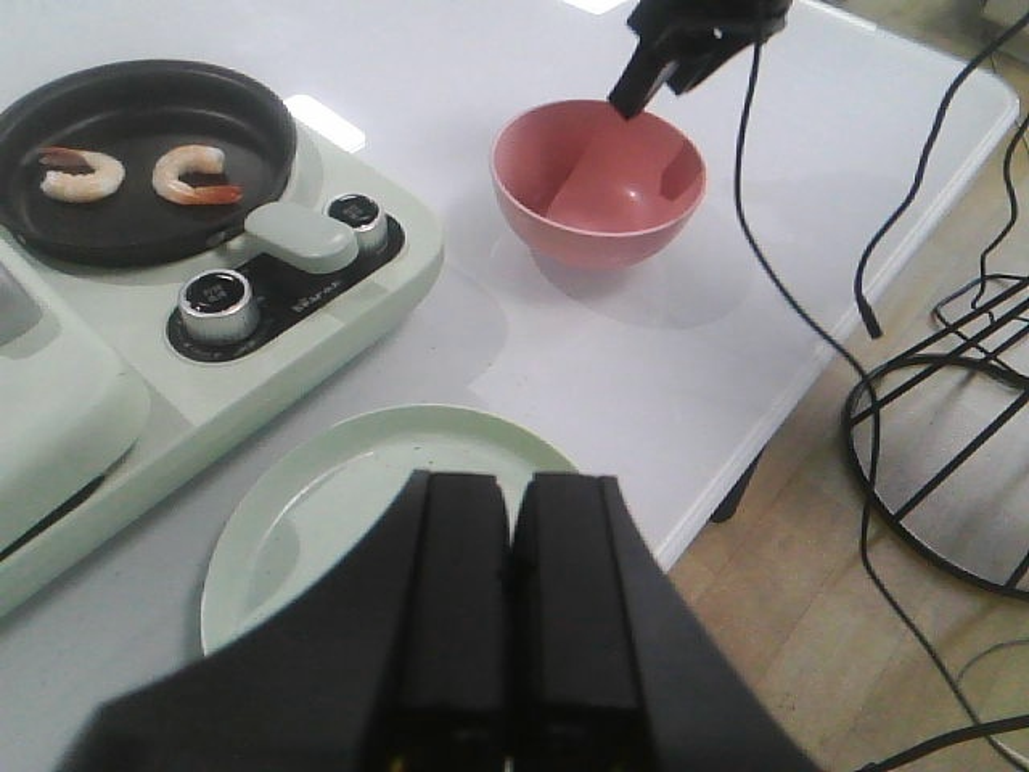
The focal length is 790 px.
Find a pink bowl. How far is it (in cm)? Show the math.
Pixel: (595, 185)
Edges: (492, 157), (691, 211)
Span in pixels = √((691 − 492)² + (211 − 157)²) = 206 px
True span ≈ 12.8 cm
Distance from the camera = focal length × true span / span in pixels = 790 × 12.8 / 206 = 49.1 cm
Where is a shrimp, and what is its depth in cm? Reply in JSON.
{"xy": [76, 188], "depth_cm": 43.6}
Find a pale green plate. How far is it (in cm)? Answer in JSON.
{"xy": [315, 502], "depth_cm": 38.7}
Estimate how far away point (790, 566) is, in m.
1.267
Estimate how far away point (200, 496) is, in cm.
39.2
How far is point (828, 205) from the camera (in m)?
0.574
